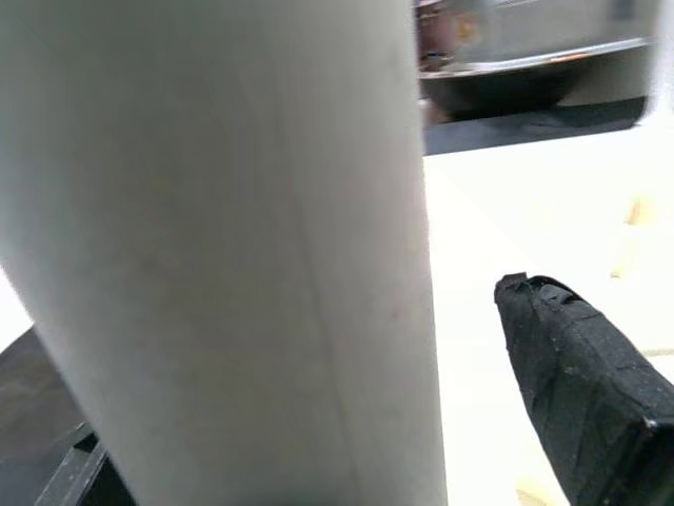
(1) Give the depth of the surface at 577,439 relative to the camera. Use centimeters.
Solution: 6.7 cm
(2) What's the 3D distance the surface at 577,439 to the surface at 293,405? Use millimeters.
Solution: 52 mm
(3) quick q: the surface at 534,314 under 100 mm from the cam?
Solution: Yes
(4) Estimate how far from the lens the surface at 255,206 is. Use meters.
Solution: 0.034 m
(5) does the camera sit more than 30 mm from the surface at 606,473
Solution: Yes
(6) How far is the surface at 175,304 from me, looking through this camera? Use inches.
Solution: 1.4 in
